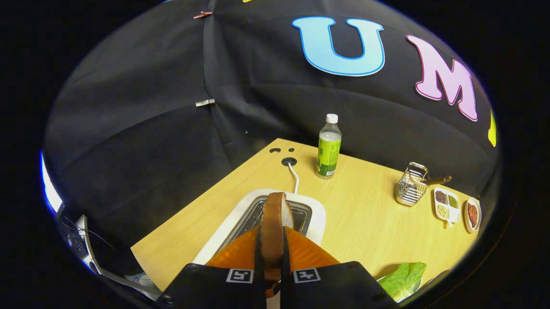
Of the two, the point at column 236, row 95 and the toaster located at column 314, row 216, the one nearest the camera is the toaster located at column 314, row 216.
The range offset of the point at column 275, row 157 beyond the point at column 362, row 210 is 27.7 cm.
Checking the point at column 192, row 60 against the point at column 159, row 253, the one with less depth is the point at column 159, row 253.
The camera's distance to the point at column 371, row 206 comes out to 34.1 cm.
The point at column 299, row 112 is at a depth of 65.0 cm.
